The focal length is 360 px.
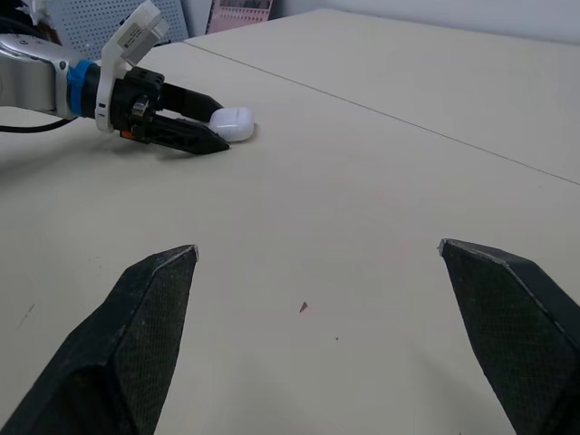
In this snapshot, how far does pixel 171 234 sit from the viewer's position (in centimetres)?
24.8

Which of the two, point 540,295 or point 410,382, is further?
point 410,382

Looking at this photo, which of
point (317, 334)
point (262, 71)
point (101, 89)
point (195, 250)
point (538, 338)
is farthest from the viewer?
point (262, 71)

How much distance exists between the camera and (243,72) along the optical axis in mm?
529

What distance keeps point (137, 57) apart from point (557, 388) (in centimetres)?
33.8

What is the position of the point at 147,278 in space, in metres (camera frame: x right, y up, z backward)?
(-0.030, -0.012, -0.074)

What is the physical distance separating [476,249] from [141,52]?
0.305m

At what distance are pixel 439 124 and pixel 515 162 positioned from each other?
0.091 meters

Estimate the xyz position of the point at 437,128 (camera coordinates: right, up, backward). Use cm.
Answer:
(14.6, 9.2, -34.5)

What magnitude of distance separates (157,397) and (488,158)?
0.308 meters

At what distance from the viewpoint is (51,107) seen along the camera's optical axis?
1.007 ft

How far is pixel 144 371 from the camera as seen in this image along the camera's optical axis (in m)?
0.066

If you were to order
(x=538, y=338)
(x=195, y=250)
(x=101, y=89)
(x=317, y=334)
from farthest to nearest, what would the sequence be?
(x=101, y=89), (x=317, y=334), (x=195, y=250), (x=538, y=338)

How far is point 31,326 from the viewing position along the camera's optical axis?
198 millimetres

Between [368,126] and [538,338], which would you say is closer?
[538,338]

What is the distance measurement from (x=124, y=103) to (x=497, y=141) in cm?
33.3

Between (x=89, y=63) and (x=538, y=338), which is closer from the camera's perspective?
(x=538, y=338)

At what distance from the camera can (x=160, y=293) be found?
0.249 ft

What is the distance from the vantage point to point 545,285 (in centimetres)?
6.7

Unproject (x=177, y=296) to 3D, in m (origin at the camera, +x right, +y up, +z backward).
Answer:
(-0.027, -0.018, -0.086)

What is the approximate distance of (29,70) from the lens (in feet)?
0.933

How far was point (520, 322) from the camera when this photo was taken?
0.222ft

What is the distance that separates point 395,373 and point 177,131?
269 mm
